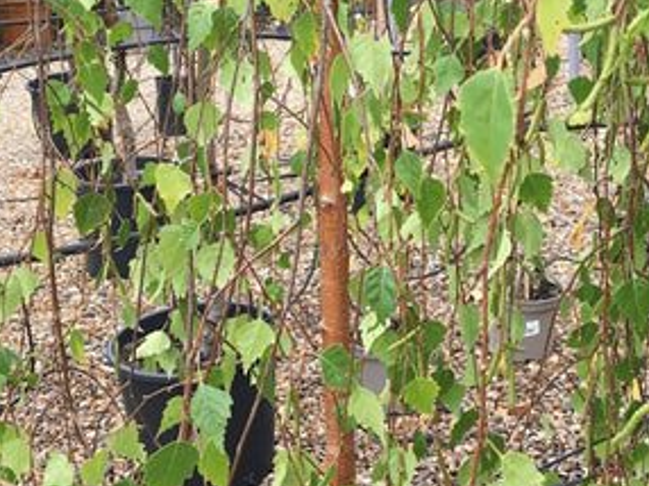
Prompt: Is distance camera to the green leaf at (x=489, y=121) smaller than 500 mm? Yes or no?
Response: No.

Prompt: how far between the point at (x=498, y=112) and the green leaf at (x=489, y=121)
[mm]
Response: 6 mm

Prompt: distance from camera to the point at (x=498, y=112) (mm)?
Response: Approximately 815 mm.

